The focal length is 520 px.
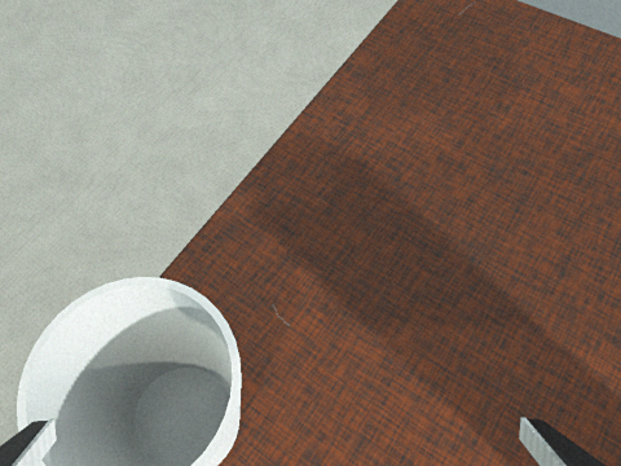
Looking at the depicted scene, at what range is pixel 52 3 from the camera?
1279mm

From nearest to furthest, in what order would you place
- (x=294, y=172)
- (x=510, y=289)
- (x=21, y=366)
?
(x=510, y=289), (x=294, y=172), (x=21, y=366)

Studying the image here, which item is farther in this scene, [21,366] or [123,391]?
[21,366]

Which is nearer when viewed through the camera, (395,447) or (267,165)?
(395,447)

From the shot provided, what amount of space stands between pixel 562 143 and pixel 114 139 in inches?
37.68

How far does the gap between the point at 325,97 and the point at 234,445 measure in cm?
21.1

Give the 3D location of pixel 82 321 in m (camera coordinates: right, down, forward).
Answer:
(-0.084, 0.033, 0.187)

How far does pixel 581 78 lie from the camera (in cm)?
33.7

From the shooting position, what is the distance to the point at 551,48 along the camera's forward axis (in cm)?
34.9

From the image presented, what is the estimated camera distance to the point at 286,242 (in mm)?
285

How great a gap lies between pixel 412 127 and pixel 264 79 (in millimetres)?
886

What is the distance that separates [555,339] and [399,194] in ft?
0.35

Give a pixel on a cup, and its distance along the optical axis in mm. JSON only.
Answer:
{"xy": [135, 378], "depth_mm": 233}

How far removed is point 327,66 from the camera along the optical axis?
116.2cm

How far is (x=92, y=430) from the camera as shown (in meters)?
0.20

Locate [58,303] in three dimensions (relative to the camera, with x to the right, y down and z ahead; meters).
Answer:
(-0.450, 0.126, 0.907)

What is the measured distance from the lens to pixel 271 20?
4.050 ft

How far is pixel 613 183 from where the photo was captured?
0.30 metres
